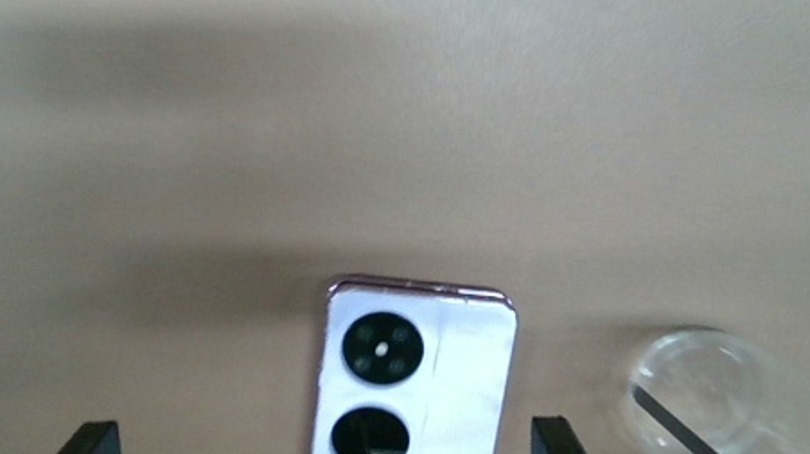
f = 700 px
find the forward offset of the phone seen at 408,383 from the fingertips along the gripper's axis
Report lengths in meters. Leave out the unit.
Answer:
0.107
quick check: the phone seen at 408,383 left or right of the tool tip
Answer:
right
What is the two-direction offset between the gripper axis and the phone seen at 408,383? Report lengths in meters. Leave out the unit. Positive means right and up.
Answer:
[0.026, -0.034]
